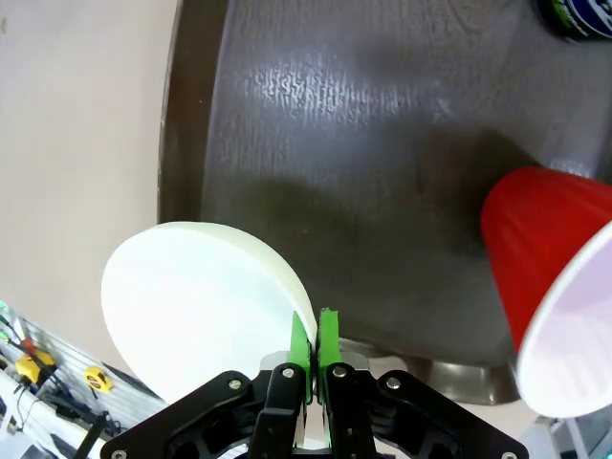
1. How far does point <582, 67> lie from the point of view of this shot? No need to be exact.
Roughly 140 mm
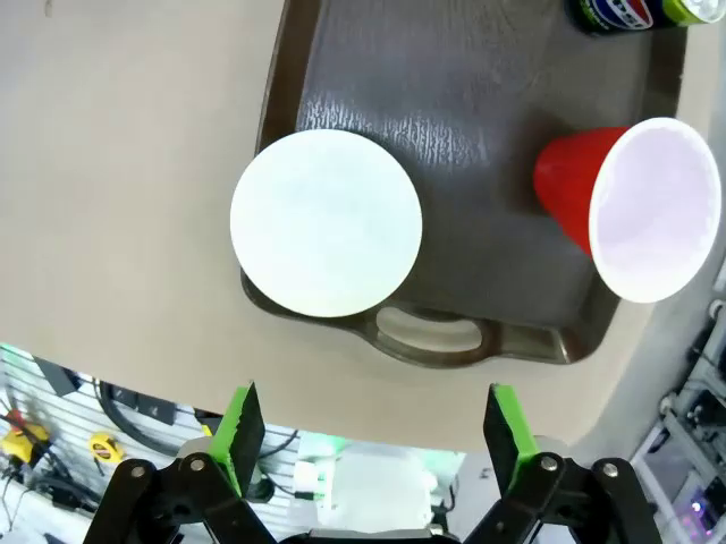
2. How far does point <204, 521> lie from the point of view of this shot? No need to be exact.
Roughly 75 mm
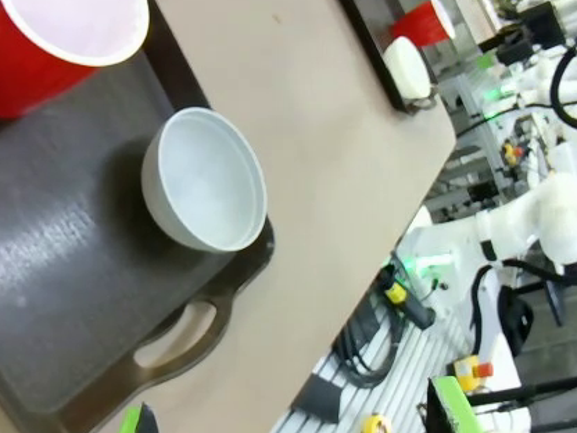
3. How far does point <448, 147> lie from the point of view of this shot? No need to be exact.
Roughly 1065 mm
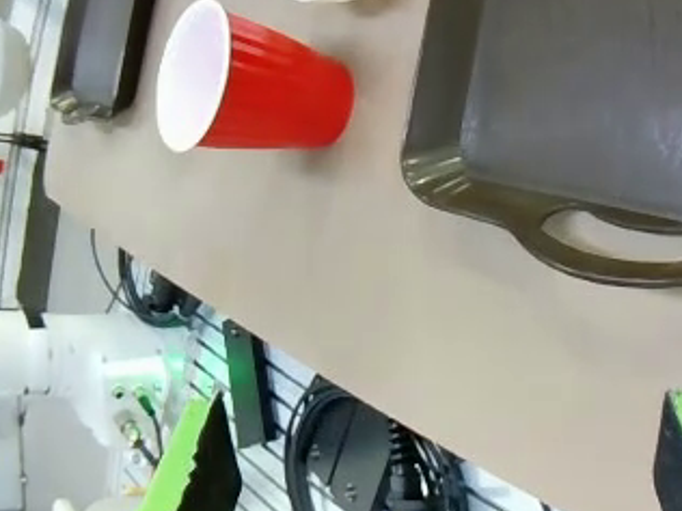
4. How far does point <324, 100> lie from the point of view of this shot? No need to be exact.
Roughly 512 mm
